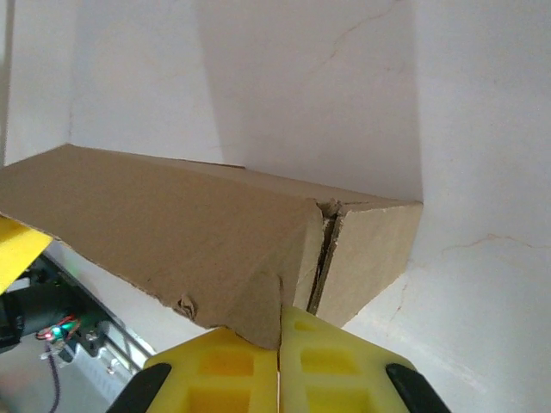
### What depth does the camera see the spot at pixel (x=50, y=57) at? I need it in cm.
About 47.4 cm.

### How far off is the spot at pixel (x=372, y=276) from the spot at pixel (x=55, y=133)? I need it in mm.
About 503 mm.

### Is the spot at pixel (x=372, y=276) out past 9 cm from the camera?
Yes.

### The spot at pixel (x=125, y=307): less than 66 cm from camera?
Yes.

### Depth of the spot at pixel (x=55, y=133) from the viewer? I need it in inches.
About 18.9 in.

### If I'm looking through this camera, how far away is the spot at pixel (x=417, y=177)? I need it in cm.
About 22.4 cm.

